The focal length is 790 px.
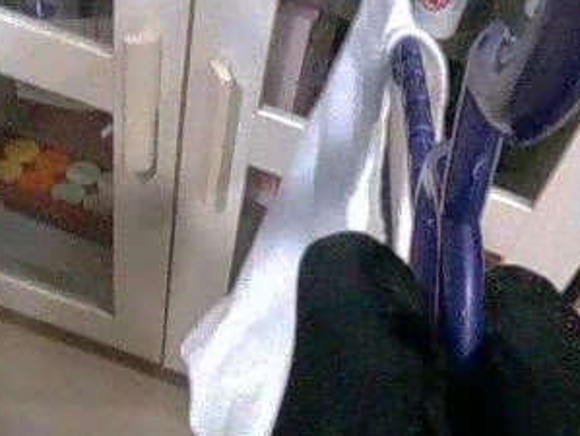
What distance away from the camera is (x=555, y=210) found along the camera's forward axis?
0.571 meters

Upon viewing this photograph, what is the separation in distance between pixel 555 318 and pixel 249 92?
536mm

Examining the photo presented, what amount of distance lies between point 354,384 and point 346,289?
0.013m

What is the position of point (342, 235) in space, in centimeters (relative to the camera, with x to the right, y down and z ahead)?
(0.6, 0.2, 8.6)

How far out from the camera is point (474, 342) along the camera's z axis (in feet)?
0.245

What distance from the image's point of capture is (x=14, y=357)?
0.942 m

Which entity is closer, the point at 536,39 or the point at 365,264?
the point at 536,39

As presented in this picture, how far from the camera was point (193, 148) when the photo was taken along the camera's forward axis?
2.144 ft

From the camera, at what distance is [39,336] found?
963mm

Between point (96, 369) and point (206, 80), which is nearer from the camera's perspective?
point (206, 80)

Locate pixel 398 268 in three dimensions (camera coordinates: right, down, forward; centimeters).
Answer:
(1.1, 0.5, 7.9)

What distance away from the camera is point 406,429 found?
0.060m

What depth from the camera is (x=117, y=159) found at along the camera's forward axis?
70.4cm

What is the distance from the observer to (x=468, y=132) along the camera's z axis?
0.241 feet

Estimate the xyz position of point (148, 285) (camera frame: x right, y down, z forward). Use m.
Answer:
(-0.142, 0.069, 0.814)

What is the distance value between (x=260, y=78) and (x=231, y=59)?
26 millimetres

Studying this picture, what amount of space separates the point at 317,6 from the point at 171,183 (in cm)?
21.2

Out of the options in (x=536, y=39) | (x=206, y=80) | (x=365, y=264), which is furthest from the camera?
(x=206, y=80)

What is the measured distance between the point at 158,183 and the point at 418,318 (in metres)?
0.641

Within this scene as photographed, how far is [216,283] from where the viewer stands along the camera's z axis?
0.771m

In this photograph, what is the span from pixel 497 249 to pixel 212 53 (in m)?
0.269

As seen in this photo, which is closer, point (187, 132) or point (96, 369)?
point (187, 132)

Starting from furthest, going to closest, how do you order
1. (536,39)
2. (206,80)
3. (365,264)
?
(206,80) → (365,264) → (536,39)
